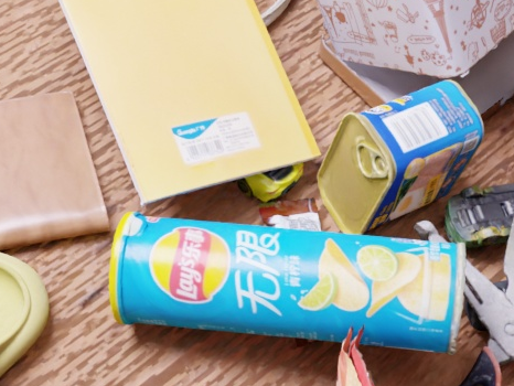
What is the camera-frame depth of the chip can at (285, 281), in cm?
62.5
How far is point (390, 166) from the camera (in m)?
0.661
